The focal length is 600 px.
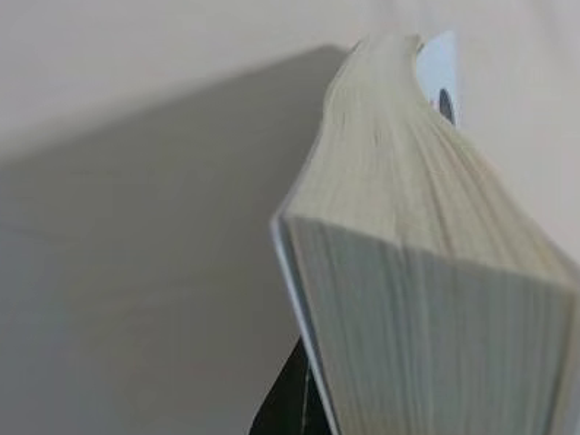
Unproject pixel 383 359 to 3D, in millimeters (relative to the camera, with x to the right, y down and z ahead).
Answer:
(10, 15, 59)

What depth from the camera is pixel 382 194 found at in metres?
0.067

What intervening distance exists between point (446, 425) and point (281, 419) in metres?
0.021

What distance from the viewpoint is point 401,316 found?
2.32 inches

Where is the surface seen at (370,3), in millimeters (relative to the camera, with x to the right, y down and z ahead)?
(33, -87, 239)

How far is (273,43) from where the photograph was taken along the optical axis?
22.3 centimetres

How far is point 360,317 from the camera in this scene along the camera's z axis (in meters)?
0.060

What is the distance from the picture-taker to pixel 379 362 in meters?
0.059

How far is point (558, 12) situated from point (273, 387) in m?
0.264

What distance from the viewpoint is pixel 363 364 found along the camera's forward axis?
5.9 centimetres

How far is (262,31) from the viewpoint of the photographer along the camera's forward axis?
223mm

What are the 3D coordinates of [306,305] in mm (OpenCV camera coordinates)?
(2, 9, 61)

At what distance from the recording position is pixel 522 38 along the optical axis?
262 millimetres

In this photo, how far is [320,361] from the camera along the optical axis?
0.200ft
